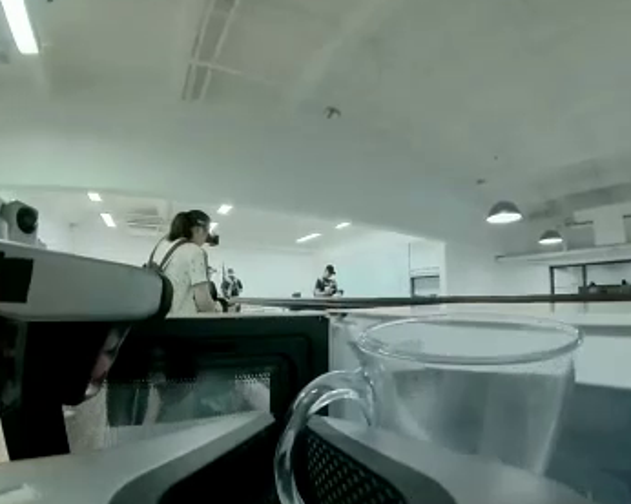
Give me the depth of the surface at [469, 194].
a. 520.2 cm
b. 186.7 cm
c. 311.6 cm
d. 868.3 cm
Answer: a
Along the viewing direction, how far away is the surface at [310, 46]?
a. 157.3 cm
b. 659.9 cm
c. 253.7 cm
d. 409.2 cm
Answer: c
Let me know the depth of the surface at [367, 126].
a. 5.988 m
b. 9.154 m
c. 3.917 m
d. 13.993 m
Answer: c
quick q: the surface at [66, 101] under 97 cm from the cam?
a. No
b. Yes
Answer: a
